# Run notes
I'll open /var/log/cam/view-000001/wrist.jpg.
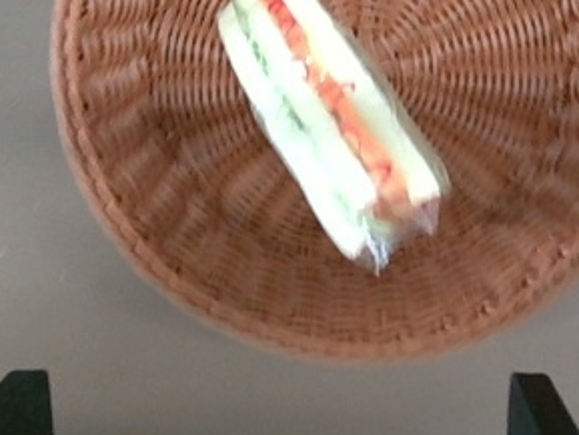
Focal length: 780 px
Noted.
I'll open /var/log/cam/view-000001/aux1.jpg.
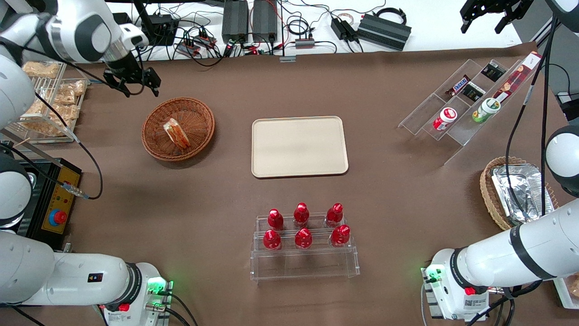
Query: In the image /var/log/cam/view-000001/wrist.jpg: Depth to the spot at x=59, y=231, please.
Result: 45.6 cm
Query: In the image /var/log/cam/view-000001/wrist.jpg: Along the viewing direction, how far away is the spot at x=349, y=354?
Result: 40.6 cm
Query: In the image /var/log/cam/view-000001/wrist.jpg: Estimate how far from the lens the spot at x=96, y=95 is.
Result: 38.4 cm
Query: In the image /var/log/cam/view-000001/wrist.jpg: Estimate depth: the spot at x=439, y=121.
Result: 40.9 cm
